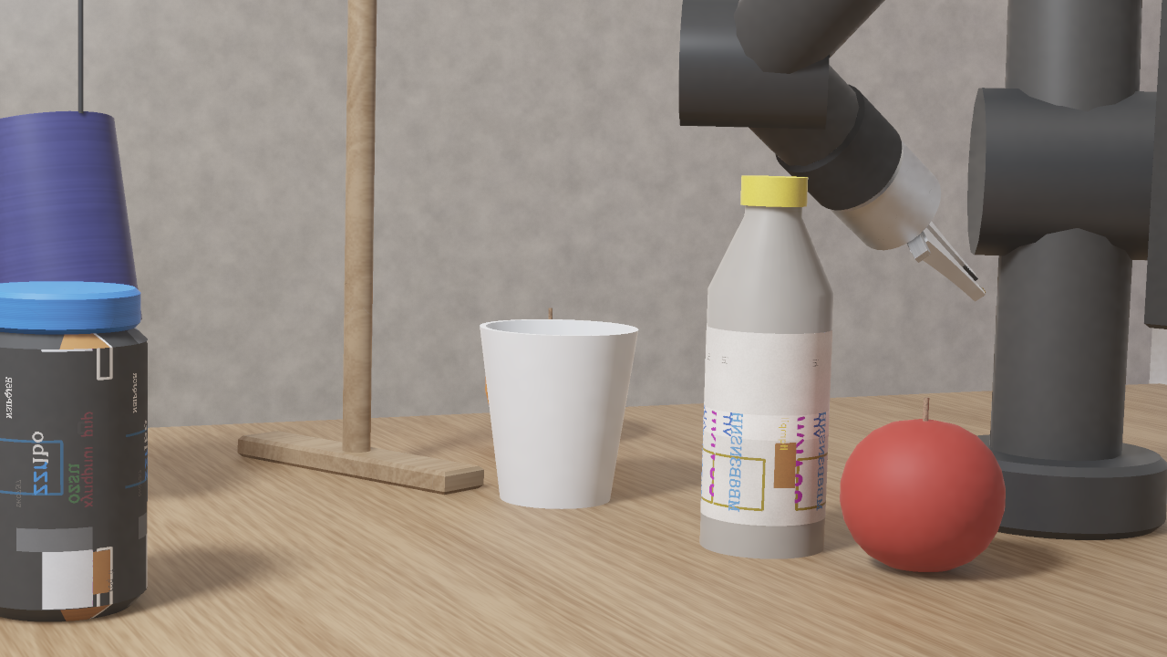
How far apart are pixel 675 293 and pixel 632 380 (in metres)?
0.217

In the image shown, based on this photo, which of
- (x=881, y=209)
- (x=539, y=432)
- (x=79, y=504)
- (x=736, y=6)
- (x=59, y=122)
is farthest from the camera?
(x=881, y=209)

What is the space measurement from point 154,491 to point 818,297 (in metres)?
0.359

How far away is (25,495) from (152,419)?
132.60 inches

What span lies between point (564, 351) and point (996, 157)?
0.227m

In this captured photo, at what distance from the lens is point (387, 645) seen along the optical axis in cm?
69.7

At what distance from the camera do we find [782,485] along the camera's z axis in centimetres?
85.3

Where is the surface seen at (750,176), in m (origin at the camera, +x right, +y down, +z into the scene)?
(0.075, -0.068, 0.857)

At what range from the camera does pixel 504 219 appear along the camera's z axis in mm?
4144

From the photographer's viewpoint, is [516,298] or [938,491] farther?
[516,298]

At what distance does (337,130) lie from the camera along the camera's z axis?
4034 mm

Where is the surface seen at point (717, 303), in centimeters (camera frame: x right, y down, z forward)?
(6.0, -1.1, 85.9)

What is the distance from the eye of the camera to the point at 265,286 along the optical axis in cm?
403.0

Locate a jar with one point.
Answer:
(72,450)

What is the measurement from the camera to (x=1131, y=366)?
4.567m

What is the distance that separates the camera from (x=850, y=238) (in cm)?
435.1

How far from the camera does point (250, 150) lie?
3.992 metres

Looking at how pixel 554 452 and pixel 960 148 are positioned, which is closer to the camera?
pixel 554 452
